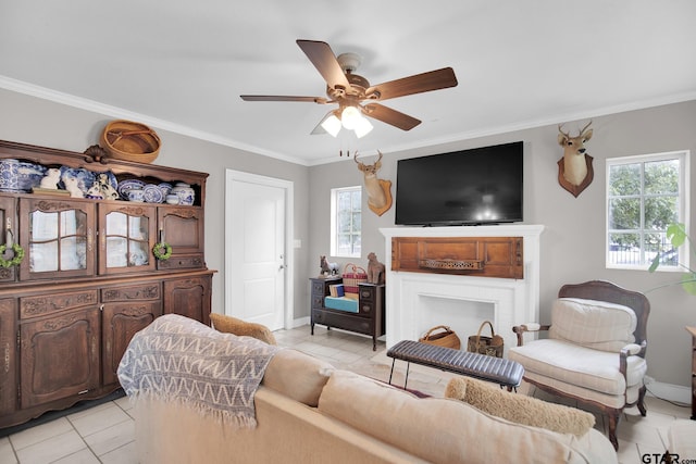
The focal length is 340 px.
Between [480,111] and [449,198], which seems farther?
[449,198]

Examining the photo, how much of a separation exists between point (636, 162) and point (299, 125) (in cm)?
309

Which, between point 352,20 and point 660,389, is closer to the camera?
point 352,20

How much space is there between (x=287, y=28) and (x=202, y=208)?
2133 millimetres

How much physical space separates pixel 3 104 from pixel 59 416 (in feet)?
7.63

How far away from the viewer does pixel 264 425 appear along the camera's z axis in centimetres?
124

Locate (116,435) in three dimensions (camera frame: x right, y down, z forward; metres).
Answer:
(-1.55, 1.37, 2.28)

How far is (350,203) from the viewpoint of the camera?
187 inches

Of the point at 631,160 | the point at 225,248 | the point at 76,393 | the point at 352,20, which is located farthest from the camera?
the point at 225,248

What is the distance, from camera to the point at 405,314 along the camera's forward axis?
12.7ft

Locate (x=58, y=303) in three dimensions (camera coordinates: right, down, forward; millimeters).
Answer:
(-2062, 511, 2416)

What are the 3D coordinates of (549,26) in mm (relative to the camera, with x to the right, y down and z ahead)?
(1083, -1103, 1822)

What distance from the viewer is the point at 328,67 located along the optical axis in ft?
5.53

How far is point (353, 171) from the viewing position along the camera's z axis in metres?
4.62

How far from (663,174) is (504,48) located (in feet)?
6.58

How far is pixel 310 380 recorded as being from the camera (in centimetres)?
125

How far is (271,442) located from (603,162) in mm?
3395

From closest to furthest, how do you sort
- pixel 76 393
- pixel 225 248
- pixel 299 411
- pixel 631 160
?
pixel 299 411 → pixel 76 393 → pixel 631 160 → pixel 225 248

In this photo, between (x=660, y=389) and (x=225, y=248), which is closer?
(x=660, y=389)

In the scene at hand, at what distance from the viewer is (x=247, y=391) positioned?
130cm

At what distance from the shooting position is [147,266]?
303 centimetres

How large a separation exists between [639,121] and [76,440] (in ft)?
16.0

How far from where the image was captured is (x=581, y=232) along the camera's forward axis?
3.11m
